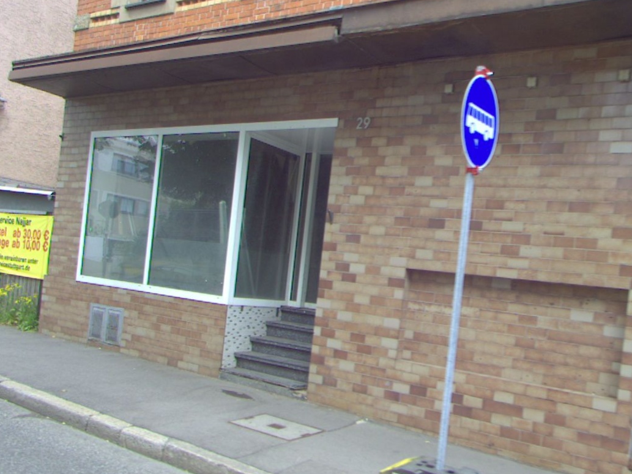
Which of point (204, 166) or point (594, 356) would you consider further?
point (204, 166)

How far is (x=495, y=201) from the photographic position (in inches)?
220

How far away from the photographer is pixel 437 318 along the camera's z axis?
5981 mm

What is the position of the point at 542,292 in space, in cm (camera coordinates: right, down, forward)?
(209, 48, 533)

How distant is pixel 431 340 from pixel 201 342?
3251mm

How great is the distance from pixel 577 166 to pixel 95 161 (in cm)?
729

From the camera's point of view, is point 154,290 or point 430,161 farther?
point 154,290

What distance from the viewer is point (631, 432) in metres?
4.57

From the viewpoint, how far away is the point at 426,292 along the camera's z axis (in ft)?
20.0

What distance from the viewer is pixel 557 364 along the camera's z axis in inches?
203

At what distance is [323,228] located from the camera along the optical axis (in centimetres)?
848

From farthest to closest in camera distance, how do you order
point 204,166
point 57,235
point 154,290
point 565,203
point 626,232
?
1. point 204,166
2. point 57,235
3. point 154,290
4. point 565,203
5. point 626,232

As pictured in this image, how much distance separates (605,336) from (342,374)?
2.78 metres

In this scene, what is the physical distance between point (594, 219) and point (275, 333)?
4523 millimetres

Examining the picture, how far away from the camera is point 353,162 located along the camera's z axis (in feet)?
22.0

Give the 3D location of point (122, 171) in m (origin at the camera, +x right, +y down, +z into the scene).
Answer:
(-2.92, -0.94, 9.99)

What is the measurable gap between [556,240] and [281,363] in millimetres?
3596

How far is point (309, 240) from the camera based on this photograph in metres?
8.52

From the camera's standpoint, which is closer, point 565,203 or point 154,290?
point 565,203

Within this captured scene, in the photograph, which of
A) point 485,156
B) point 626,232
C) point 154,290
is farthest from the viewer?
point 154,290

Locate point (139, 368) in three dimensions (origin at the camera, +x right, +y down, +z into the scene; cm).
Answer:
(-220, 162, 795)

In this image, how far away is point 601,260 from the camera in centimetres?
491

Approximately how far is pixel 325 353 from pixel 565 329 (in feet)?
8.61
